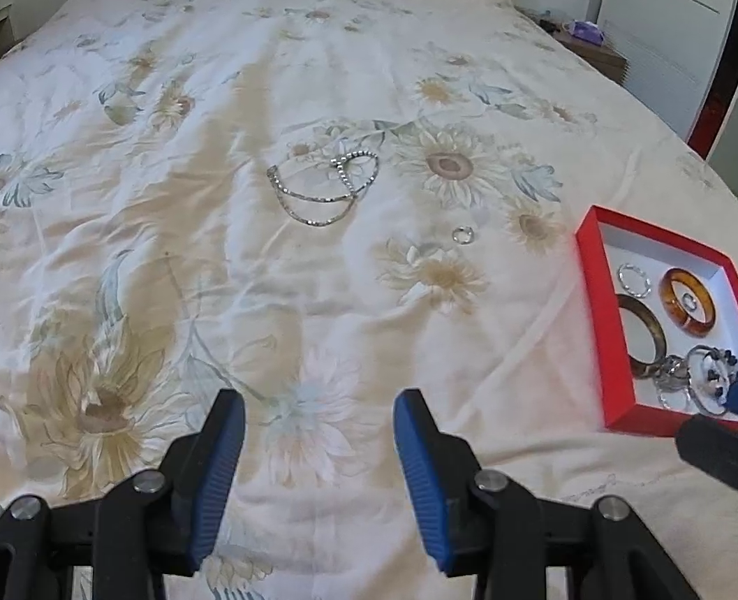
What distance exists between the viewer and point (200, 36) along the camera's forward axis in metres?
0.681

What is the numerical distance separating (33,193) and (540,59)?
0.960m

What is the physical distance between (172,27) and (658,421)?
1048mm

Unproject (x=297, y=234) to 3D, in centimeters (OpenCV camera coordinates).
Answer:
(-5.9, -5.5, 35.1)

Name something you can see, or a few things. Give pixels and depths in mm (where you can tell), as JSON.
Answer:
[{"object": "small ring", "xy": [462, 235]}, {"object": "silver chain necklace", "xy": [326, 205]}, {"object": "bed", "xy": [115, 167], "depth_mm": 377}]

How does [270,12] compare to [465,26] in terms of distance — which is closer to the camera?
[270,12]

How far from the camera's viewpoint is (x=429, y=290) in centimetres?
32.4

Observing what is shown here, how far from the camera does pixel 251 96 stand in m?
0.474

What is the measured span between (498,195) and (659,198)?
24.7 centimetres

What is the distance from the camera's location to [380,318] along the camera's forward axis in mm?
302

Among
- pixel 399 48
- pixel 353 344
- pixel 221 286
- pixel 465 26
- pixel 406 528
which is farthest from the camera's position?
pixel 465 26

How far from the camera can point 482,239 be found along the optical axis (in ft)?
1.196

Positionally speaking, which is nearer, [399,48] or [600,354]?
[600,354]

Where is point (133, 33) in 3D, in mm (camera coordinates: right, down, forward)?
(-513, -603, 718)

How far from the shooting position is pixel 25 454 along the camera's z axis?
182 millimetres

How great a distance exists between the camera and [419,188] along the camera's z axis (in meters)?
0.395

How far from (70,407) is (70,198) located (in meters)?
0.222

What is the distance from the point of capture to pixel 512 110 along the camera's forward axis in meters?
0.548
